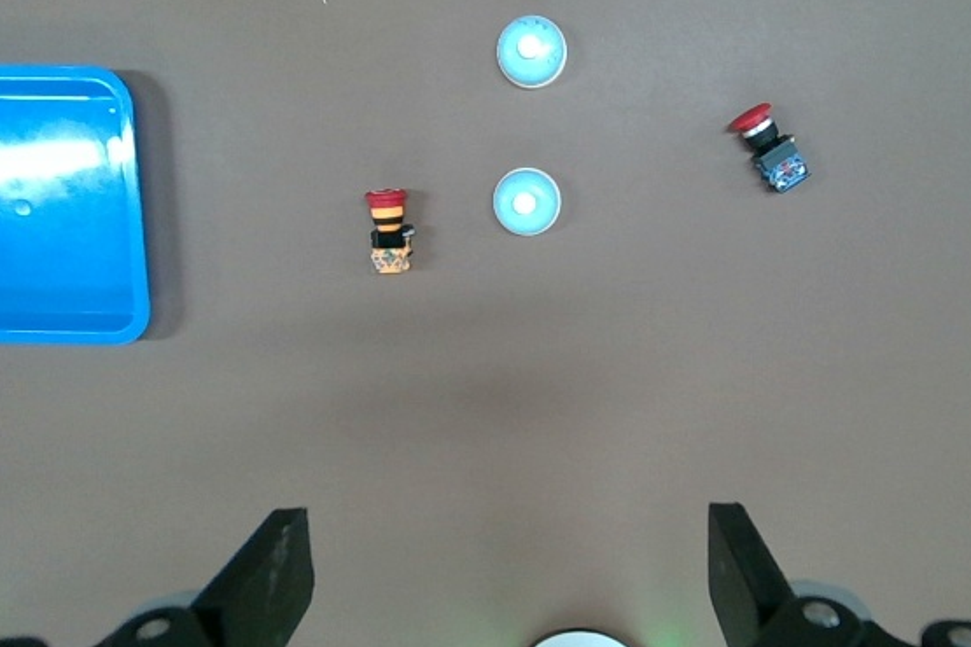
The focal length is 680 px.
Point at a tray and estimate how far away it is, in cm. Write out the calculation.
Position in the image: (69, 277)
Edges: (69, 67), (69, 343)
Size in the image = 343 - 67 = 276 px
True size: about 26.1 cm
Depth = focal length * true size / size in the image = 680 * 26.1 / 276 = 64.3 cm
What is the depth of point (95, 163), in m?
0.657
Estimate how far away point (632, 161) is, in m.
0.641
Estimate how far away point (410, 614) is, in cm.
72.6
